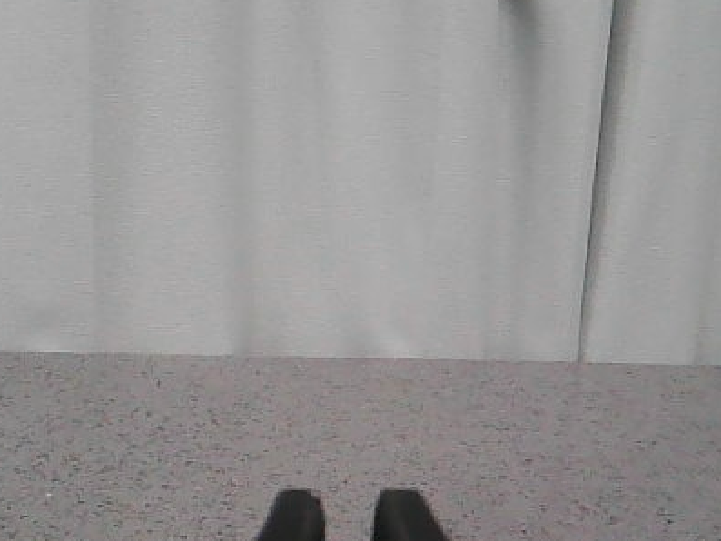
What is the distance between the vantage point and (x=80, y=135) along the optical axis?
1.878 ft

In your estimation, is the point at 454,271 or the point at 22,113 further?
the point at 454,271

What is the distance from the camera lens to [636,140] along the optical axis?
25.00 inches

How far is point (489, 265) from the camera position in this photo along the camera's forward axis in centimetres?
65.7

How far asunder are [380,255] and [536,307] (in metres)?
0.13

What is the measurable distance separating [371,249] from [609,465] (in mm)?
225

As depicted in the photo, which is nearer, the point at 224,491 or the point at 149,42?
the point at 224,491

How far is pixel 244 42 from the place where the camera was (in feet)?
1.97

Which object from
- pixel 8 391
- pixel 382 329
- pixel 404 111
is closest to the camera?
pixel 8 391

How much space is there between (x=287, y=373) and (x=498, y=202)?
194 millimetres

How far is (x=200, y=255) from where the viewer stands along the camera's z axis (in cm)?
61.9

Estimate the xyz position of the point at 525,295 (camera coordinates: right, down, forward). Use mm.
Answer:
(123, 18, 667)

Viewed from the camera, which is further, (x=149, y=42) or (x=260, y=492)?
(x=149, y=42)

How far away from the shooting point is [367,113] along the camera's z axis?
618 mm

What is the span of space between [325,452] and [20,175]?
268 millimetres

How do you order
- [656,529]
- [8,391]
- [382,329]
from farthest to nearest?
[382,329], [8,391], [656,529]

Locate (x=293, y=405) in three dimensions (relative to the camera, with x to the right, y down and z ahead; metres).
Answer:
(-0.043, 0.086, 0.564)

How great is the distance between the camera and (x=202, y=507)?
1.455ft

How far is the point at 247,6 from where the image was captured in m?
0.60

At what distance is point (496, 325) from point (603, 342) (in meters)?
0.08

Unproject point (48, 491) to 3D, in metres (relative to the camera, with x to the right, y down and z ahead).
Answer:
(-0.157, 0.111, 0.448)

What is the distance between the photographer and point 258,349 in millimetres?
652

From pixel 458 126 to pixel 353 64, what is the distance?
8.3 cm
